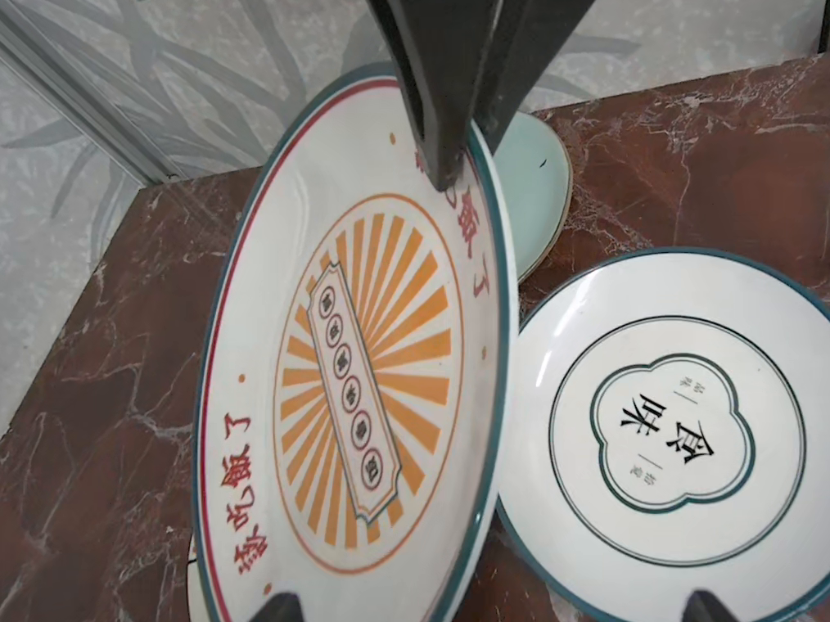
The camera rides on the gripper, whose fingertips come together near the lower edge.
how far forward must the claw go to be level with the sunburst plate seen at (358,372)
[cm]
Still 10.1cm.
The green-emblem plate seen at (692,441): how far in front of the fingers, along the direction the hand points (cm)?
Around 17.4cm to go.
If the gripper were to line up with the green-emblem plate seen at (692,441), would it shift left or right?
My answer: right.
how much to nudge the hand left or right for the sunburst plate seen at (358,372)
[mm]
My estimate is 48mm left.
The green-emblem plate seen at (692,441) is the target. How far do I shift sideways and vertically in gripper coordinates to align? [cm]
The gripper should go 10.7cm right and 10.7cm down.
